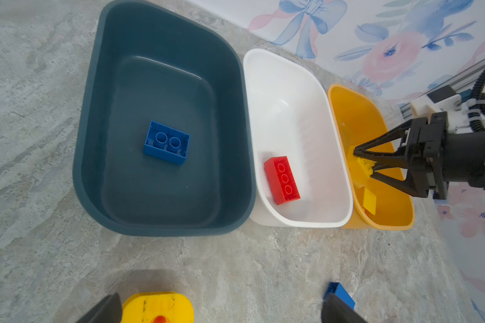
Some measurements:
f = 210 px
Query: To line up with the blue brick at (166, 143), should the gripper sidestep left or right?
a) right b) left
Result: b
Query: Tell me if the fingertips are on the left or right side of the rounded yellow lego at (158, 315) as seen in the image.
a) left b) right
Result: b
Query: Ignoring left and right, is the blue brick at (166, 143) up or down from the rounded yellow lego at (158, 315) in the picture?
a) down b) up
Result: b
